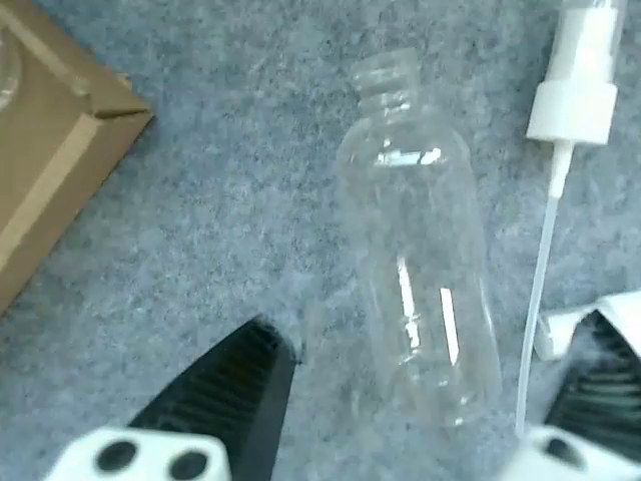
Input: The tops at column 576, row 90 closer than 60 millimetres to the lens? (yes/no)
Output: no
Input: Is distance camera to the bottles at column 421, row 261 smaller than 200 millimetres? (yes/no)
Output: yes
Input: Please report the distance between the lens and point column 470, row 301. Use a full sentence.
Output: From the viewpoint of this photo, point column 470, row 301 is 173 millimetres away.
Input: Find the distance between point column 406, row 421 and the camera. Use a full sentence.
Output: From the viewpoint of this photo, point column 406, row 421 is 191 millimetres away.
Input: What's the distance to point column 541, row 404 from the camera position? Use a full sentence.
Output: Along the camera's viewing axis, point column 541, row 404 is 186 millimetres out.
Input: For this image, determine the depth of point column 443, row 305. Use a full sentence.
Output: From the lens, point column 443, row 305 is about 174 millimetres away.
Input: Depth estimate for point column 522, row 250, please. Use a full sentence.
Output: Measured from the camera, point column 522, row 250 is 167 millimetres away.
